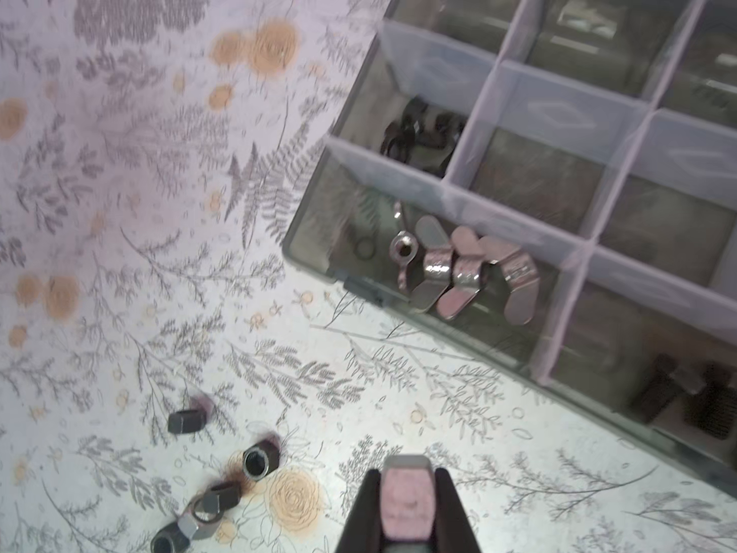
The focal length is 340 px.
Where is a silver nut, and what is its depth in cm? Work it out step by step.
Location: (197, 522)
Endpoints: (184, 511), (214, 532)
Size in pixels = sqrt((214 - 184)**2 + (532 - 511)**2) = 37 px
Physical size ~ 2.3 cm
Depth = focal length * physical size / size in pixels = 340 * 2.3 / 37 = 21.1 cm
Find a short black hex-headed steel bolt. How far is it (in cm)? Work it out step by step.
Location: (672, 381)
Endpoints: (648, 423), (684, 365)
Size in pixels = sqrt((684 - 648)**2 + (423 - 365)**2) = 68 px
Physical size ~ 3.3 cm
Depth = focal length * physical size / size in pixels = 340 * 3.3 / 68 = 16.5 cm
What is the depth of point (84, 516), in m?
0.266
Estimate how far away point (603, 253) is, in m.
0.146
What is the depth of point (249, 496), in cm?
23.7
